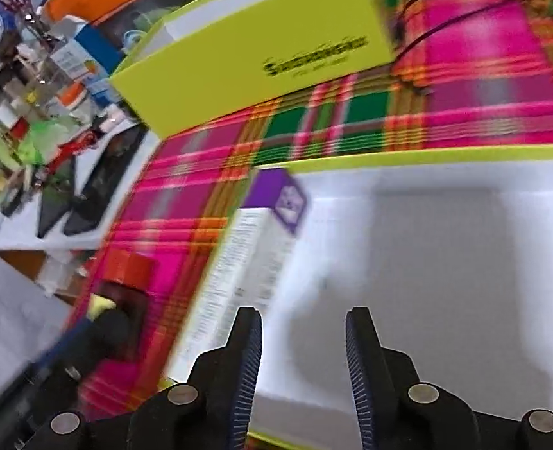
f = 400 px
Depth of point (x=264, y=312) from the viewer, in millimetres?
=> 219
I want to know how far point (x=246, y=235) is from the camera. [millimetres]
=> 216
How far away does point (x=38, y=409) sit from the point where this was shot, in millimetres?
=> 123
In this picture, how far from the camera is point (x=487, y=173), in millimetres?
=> 185
